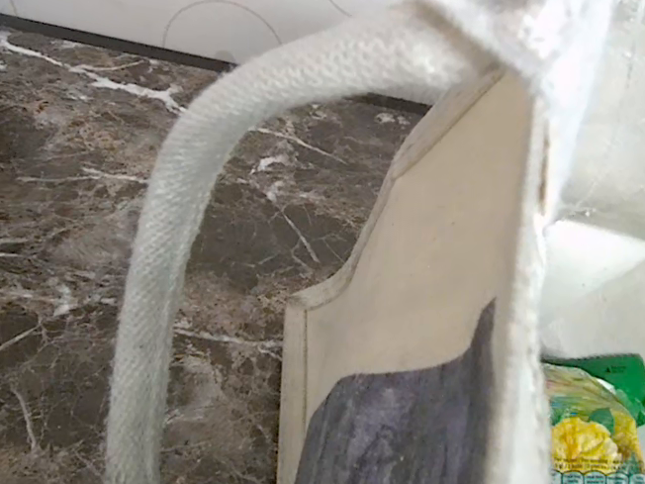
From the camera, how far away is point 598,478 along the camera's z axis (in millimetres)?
271

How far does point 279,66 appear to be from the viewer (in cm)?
9.2

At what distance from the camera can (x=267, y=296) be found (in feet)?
1.38

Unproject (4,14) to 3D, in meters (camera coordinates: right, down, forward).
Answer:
(-0.256, -0.175, 0.559)

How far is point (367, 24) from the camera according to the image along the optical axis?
0.289 feet

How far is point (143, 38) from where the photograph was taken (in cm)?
56.5

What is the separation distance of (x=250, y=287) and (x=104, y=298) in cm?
8.5

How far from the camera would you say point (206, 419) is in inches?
14.59

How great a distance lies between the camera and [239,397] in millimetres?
380

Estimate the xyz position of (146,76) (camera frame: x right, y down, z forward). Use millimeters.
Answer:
(-132, -119, 518)

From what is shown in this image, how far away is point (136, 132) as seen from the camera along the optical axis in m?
0.48

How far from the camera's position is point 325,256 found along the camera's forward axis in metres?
0.44

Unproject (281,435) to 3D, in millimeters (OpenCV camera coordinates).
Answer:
(-20, 96, 367)

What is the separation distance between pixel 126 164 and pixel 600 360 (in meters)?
0.32
